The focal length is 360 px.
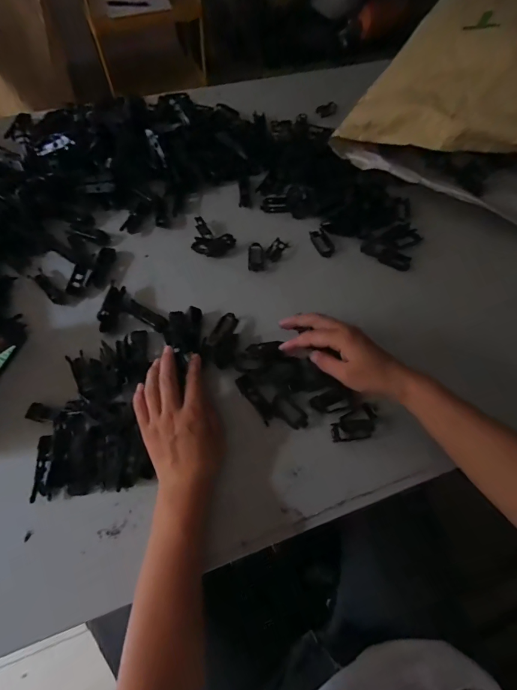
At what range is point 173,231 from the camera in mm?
548

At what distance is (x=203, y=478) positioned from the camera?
1.196 ft

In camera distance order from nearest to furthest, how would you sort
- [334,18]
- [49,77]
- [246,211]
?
[246,211] < [49,77] < [334,18]

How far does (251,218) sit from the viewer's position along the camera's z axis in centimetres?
56.8

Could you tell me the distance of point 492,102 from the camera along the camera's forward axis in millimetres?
495

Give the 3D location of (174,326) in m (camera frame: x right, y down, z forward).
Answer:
(-0.110, -0.024, 0.469)

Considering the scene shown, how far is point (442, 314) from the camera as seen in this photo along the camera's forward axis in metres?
0.626

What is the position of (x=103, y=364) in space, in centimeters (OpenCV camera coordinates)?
(-19.0, 2.4, 43.7)

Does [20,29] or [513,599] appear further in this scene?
[20,29]

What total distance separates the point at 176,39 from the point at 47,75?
530 millimetres

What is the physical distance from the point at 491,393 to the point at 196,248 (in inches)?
20.92

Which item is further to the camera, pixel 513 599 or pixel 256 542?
pixel 513 599

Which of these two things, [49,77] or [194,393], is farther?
[49,77]

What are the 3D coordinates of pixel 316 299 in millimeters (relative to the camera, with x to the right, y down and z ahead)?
(84, -66, 516)

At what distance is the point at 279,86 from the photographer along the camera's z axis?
740mm

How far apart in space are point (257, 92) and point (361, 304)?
0.534 meters

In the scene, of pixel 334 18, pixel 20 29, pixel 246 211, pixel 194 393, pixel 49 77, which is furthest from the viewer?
pixel 334 18

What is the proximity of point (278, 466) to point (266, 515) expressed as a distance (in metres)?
0.053

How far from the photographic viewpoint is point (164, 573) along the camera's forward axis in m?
0.304

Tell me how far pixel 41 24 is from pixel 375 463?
5.869 ft

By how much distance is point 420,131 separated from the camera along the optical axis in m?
0.535

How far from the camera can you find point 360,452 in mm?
419

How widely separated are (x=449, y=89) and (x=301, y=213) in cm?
27.7
